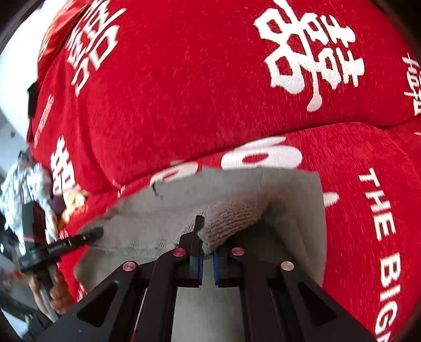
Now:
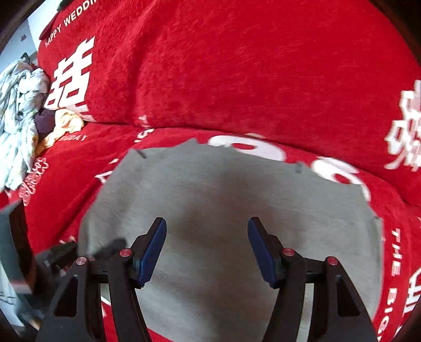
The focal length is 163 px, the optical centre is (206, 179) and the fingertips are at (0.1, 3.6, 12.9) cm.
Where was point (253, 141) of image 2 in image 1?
[178, 166]
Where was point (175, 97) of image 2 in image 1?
[117, 163]
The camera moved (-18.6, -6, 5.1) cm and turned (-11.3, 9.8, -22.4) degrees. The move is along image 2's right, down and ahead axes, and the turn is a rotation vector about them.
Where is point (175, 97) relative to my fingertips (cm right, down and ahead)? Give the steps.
Same point in image 1: (117, 163)
Lens distortion: too large to triangulate
Estimated depth ≈ 25.4 cm
Right of the camera ≈ -5.5 cm
Down from the camera ≈ -14.3 cm
From the fingertips = (right, down, depth) - fingertips = (-5.5, -14.3, 25.4) - (0.1, 3.6, 12.9) = (-5.6, -17.9, 12.5) cm
If I closed now, would that point be between the fingertips? no
